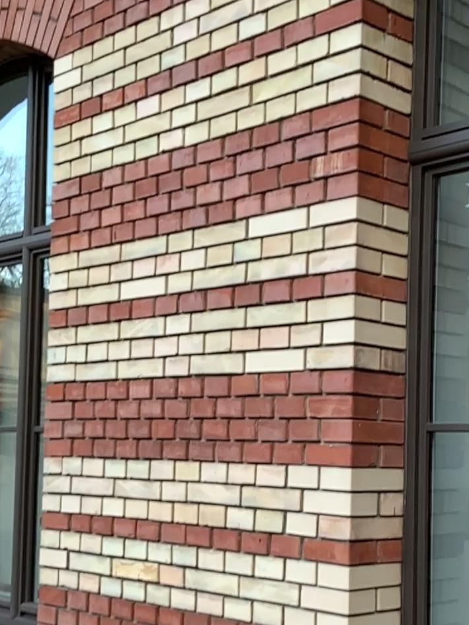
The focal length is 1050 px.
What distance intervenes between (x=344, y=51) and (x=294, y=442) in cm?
115

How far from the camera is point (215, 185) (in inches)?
136

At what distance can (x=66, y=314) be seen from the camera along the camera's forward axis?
405cm

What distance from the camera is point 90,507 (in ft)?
12.4

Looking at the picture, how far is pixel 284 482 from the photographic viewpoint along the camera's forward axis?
122 inches

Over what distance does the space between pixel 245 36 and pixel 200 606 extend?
183cm

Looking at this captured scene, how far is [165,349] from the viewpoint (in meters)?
3.56

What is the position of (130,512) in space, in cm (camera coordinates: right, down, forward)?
(-36, 69, 361)

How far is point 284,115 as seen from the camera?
10.7 ft

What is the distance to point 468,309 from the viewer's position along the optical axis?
3266mm

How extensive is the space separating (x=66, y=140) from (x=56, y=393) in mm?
979

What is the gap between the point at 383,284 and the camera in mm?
2920

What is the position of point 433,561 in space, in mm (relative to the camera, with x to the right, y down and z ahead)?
(624, 783, 3240)

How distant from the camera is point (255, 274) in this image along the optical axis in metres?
3.28

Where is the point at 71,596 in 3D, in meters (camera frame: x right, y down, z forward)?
(-0.60, 1.05, 3.83)
